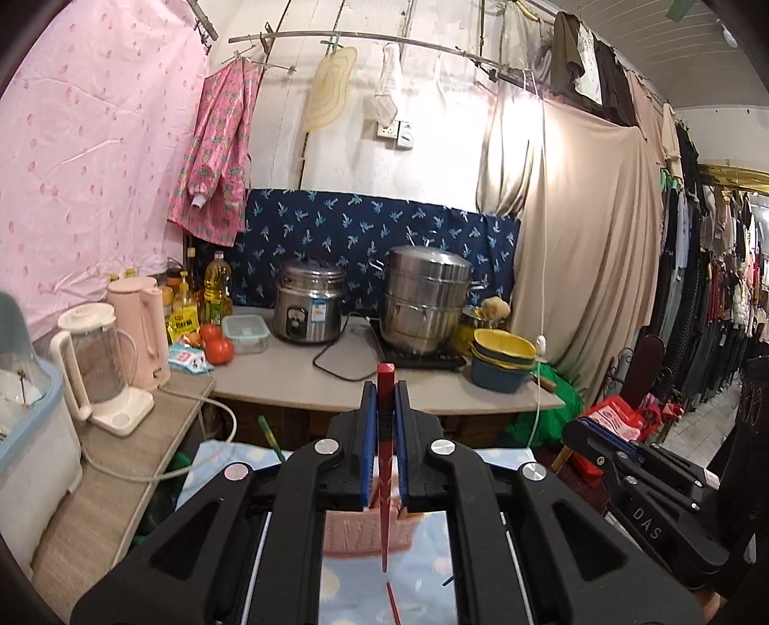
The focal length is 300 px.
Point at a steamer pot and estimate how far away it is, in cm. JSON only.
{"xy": [426, 298], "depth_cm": 86.9}
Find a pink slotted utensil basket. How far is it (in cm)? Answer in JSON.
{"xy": [350, 534], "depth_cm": 31.5}
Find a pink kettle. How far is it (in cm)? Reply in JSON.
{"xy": [140, 331], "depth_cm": 46.8}
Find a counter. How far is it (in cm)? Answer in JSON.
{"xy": [307, 375], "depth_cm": 79.5}
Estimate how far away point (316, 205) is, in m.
1.085
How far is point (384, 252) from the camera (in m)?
1.185
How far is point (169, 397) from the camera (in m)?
0.514
